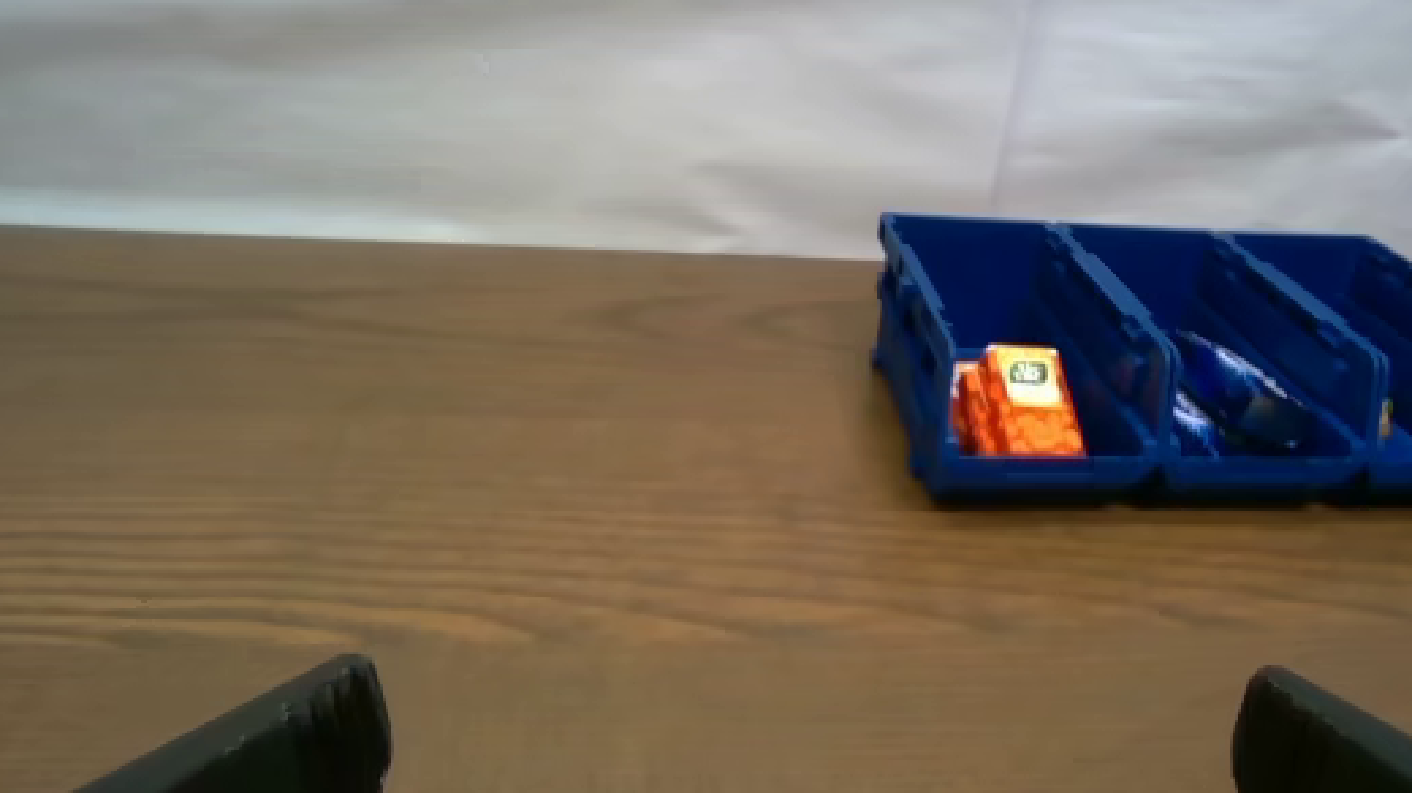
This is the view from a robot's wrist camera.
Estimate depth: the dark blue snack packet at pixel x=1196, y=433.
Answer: 42.3 cm.
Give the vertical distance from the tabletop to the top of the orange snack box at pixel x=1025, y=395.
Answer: 5.3 cm.
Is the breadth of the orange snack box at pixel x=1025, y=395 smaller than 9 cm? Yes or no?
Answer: Yes.
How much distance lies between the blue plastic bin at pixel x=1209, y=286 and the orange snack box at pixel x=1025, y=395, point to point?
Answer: 17.0 cm.
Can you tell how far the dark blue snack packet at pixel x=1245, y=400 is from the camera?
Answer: 41.3 cm.
